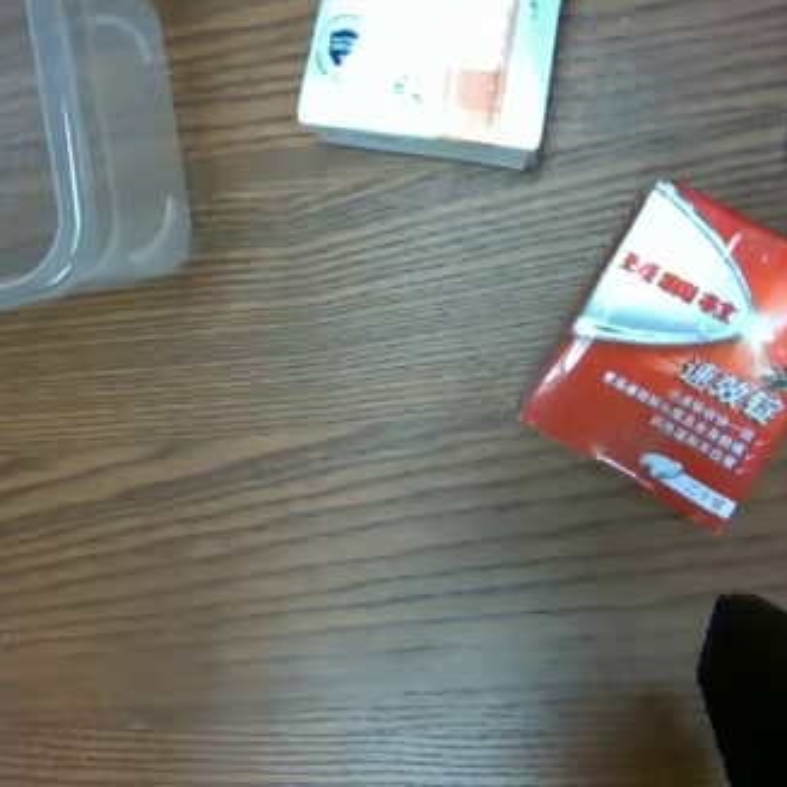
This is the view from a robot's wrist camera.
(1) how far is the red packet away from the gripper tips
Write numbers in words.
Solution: nineteen centimetres
